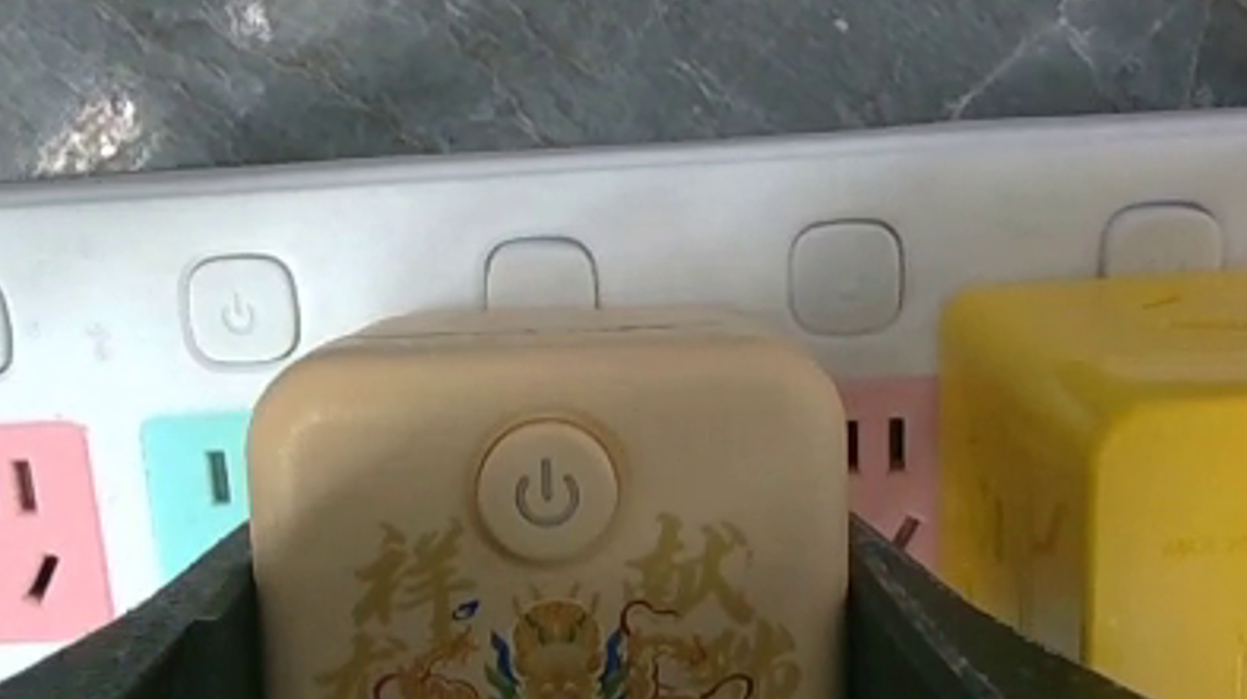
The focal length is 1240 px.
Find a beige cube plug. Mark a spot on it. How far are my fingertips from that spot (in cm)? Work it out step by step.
Where the fingertips would meet: pixel (560, 536), depth ≈ 14.9 cm
Beige cube plug: pixel (552, 536), depth ≈ 11.2 cm
Ahead = object depth - fingertip depth = 11.2 - 14.9 = -3.7 cm
Right of the fingertips ≈ 0.0 cm
Down from the fingertips ≈ -0.5 cm
Distance = √(ahead² + right² + down²) = √((-3.7)² + 0.0² + (-0.5)²) = 3.7 cm
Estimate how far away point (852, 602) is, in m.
0.12
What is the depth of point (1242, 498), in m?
0.11
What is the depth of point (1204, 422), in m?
0.11
